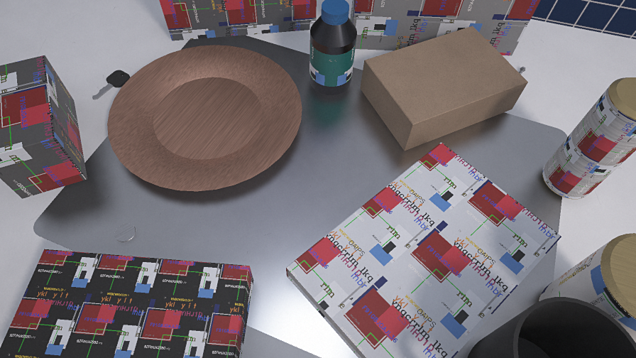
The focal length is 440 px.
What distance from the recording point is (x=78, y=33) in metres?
0.59

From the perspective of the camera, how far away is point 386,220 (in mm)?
425

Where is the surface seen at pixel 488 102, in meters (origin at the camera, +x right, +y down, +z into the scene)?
(0.194, -0.087, 0.497)

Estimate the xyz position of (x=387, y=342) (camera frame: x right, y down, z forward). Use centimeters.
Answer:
(5.8, 13.6, 36.4)

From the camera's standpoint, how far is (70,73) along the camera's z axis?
55.4 cm

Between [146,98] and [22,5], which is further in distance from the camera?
[22,5]

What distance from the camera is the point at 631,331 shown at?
1.015 feet

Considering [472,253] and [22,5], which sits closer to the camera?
[472,253]

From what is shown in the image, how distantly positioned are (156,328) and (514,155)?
415 millimetres

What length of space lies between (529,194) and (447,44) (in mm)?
203

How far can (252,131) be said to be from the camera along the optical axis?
1.657 feet

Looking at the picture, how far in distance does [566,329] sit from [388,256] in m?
0.15

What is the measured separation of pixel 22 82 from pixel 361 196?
36.8 centimetres

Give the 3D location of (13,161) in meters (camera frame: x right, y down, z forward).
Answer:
(-0.286, -0.016, 0.411)

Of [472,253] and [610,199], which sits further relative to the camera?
[610,199]

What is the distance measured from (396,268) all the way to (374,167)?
0.13m

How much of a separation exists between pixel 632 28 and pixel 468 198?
602 mm

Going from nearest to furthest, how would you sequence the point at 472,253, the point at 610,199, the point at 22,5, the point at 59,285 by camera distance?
the point at 59,285 < the point at 472,253 < the point at 610,199 < the point at 22,5

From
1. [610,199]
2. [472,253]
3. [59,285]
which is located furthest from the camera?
[610,199]

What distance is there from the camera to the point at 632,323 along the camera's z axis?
11.91 inches

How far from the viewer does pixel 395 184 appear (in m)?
0.45

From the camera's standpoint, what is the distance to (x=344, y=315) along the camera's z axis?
375 millimetres

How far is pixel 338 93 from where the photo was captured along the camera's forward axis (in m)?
0.55
